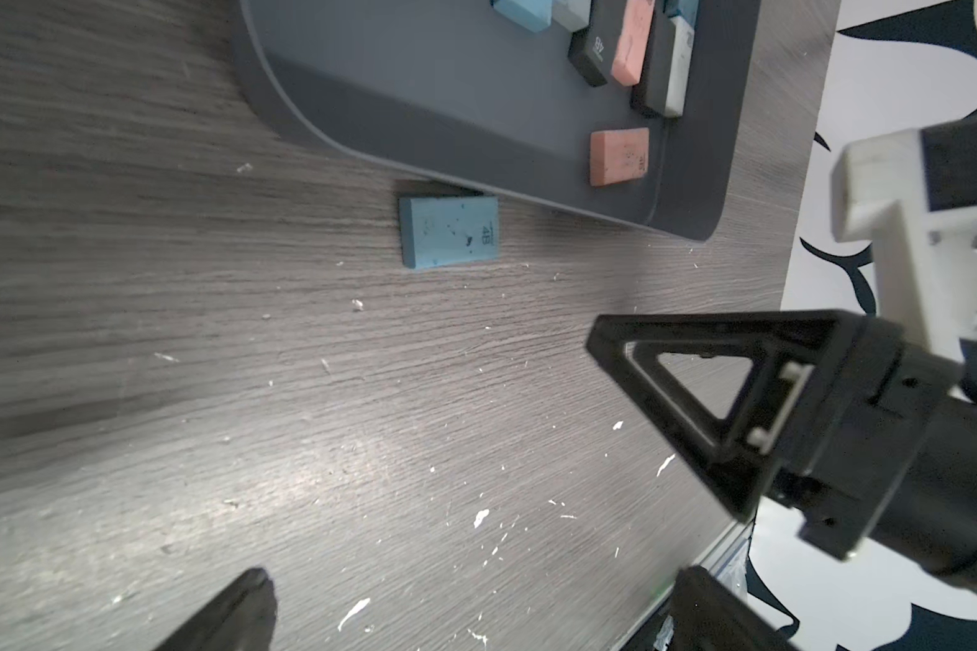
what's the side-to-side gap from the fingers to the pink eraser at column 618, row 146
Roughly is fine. Estimate: 3 in right.
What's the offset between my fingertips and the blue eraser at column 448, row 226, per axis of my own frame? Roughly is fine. That's 0 in left, 2 in up and 4 in forward.
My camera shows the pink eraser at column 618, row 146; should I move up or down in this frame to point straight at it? It has to go up to point at the pink eraser at column 618, row 146.
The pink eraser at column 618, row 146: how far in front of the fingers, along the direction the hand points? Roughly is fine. 7 in along the approach axis.
